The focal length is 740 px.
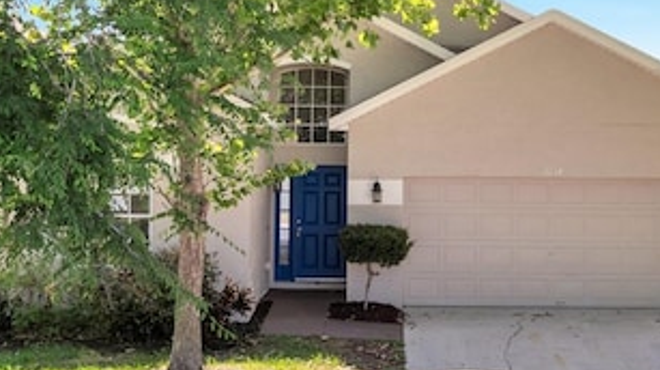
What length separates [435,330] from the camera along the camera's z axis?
36.2 feet

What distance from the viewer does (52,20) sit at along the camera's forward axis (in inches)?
197

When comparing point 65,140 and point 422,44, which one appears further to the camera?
point 422,44

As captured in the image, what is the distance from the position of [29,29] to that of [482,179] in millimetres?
8938

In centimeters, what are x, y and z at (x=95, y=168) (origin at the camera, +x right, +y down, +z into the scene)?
(-128, -10, 416)

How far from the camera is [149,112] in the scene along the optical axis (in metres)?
5.51

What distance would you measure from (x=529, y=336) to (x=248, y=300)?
4.21m

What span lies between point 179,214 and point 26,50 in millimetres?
2141

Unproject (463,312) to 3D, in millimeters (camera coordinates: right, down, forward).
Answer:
(2181, 2063, 12109)

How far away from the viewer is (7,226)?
4139 mm

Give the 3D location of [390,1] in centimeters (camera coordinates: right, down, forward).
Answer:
(70, -213, 839)

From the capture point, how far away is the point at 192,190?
8.17 metres

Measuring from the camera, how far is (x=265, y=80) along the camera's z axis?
7056mm

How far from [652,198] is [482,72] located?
364 cm

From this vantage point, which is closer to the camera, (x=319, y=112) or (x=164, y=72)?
(x=164, y=72)

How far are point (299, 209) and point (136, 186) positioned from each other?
9.40 meters

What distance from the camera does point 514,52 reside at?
1199 cm

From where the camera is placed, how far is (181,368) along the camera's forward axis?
8.21 m

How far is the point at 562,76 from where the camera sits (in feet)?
39.3

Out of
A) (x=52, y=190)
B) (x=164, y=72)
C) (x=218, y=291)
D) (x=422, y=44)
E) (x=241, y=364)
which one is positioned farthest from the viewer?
(x=422, y=44)

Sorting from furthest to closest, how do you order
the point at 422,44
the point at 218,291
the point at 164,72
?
1. the point at 422,44
2. the point at 218,291
3. the point at 164,72

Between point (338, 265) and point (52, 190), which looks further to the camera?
point (338, 265)

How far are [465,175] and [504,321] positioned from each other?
245 centimetres
